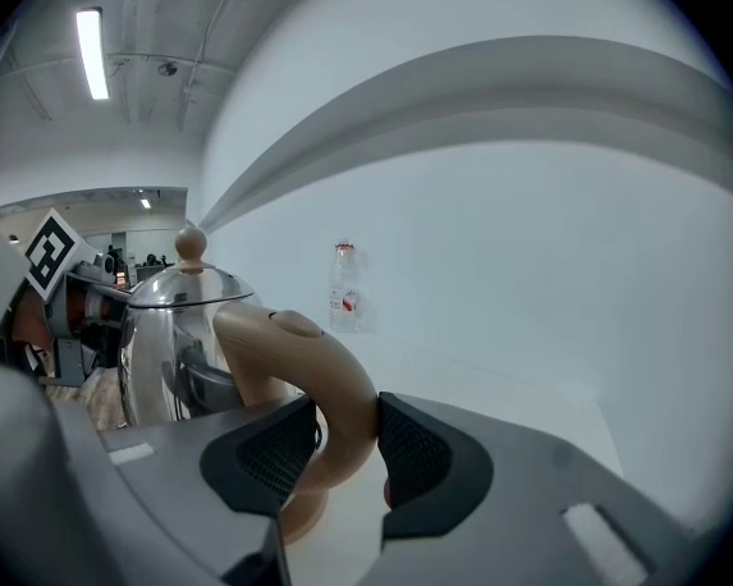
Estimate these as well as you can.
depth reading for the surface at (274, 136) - 612 mm
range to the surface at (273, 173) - 900 mm
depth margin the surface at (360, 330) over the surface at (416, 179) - 176 mm
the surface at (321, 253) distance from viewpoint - 742 mm
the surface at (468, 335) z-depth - 452 mm
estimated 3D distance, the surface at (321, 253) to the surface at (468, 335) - 582 mm
